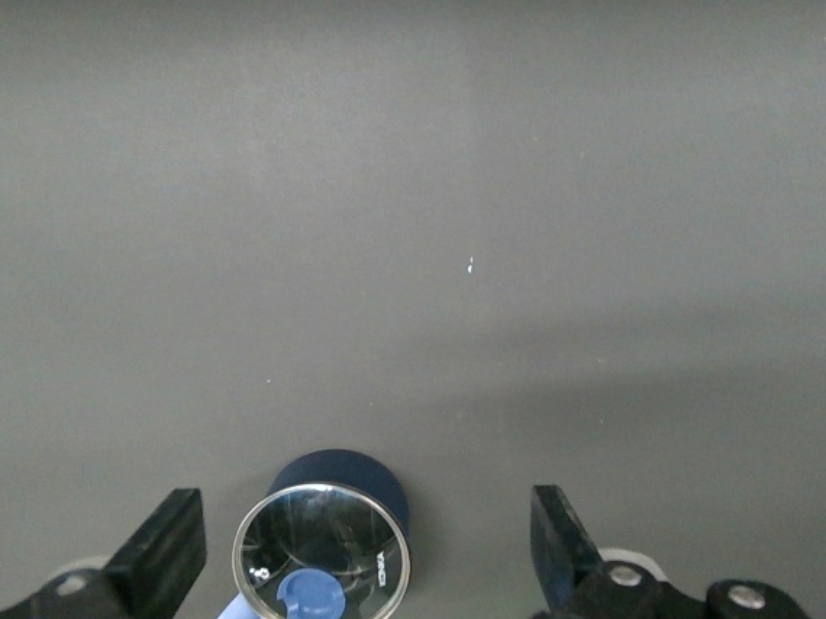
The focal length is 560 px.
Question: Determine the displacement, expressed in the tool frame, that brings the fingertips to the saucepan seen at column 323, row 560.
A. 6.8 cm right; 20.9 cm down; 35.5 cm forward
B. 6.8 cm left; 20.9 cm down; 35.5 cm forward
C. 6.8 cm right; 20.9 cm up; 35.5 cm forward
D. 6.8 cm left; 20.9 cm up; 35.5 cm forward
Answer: B

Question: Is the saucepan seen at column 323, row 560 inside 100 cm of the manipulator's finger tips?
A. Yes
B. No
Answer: A

